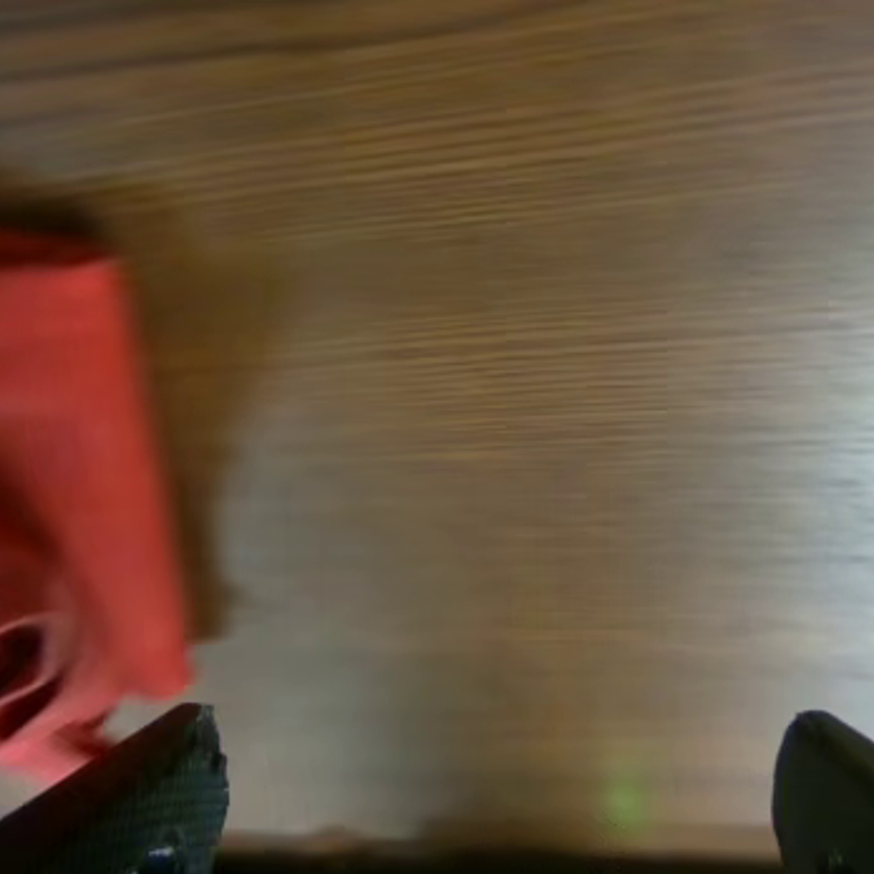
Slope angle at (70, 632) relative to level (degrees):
89
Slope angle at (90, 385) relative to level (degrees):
25
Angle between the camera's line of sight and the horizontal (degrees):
54
